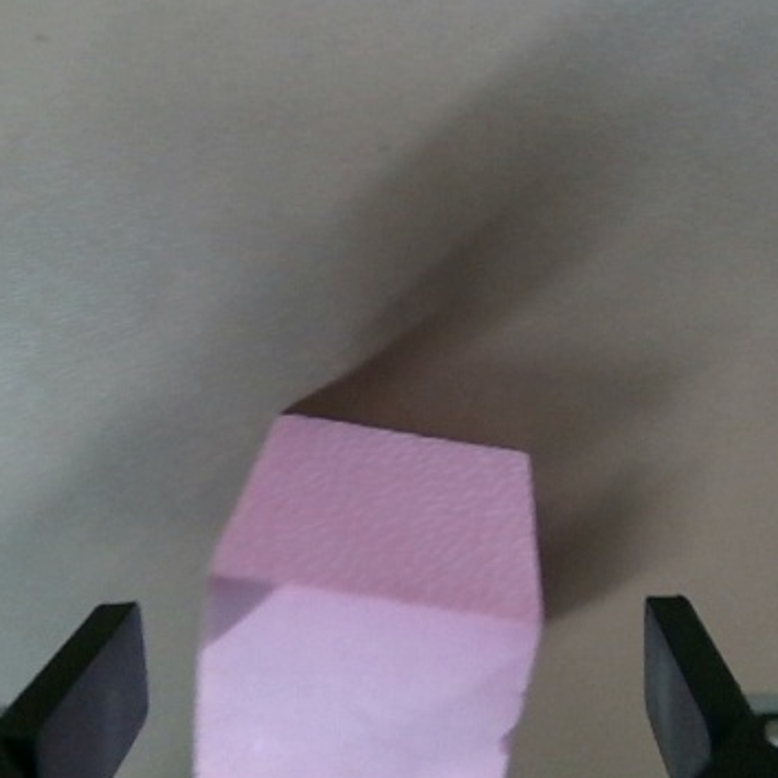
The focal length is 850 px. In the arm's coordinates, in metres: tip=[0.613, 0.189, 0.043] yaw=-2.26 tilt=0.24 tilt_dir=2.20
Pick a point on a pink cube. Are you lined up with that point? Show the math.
Pink cube: at (383, 583)
Where the gripper would land: (397, 609)
Error right in the image: about -0.001 m
Error up in the image: about 0.014 m
Image right, in the arm's axes = (cos(yaw), sin(yaw)) = (cos(-2.26), sin(-2.26)) = (-0.636, -0.772)
Image up, in the arm's axes = (-sin(yaw), cos(yaw)) = (0.772, -0.636)
Move = error right * image right + error up * image up = -0.001 * (-0.636, -0.772) + 0.014 * (0.772, -0.636) = (0.011, -0.008) m
New position = tip + move = (0.613, 0.189) + (0.011, -0.008) = (0.624, 0.181) m
Length of the move = sqrt(0.011^2 + (-0.008)^2) = 0.014 m
Lined up (within 0.02 m)? 0.014 < 0.02, so yes
